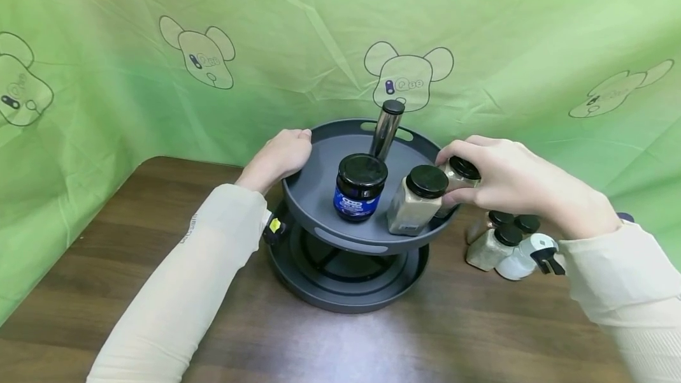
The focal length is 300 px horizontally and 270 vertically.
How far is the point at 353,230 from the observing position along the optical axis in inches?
14.92

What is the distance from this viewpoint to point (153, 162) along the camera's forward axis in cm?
66.6

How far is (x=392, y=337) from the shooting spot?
471 mm

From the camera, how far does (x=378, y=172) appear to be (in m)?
0.331

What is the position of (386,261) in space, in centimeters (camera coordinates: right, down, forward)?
(8.7, 14.7, 55.9)

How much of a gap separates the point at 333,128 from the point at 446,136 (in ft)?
0.625

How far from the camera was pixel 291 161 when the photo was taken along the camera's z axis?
1.195 feet

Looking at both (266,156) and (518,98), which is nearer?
(266,156)

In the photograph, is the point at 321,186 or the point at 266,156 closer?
the point at 266,156

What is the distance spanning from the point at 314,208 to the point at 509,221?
1.196 ft

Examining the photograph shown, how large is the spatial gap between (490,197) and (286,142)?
0.249 meters

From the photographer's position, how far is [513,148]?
11.47 inches

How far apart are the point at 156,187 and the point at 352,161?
47.4cm

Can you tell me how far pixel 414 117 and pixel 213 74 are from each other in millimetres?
340

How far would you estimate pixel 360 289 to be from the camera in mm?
511

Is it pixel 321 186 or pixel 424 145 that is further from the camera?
pixel 424 145

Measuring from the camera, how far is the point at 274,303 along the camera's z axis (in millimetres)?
491

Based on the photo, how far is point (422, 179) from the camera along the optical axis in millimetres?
305

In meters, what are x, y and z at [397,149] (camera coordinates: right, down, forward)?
(0.092, -0.076, 0.476)

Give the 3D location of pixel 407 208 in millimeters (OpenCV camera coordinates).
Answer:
(75, 22, 333)

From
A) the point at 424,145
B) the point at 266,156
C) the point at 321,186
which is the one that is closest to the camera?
the point at 266,156

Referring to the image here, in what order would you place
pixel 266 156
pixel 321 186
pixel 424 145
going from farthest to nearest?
pixel 424 145, pixel 321 186, pixel 266 156

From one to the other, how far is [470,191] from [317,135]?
26.0 centimetres
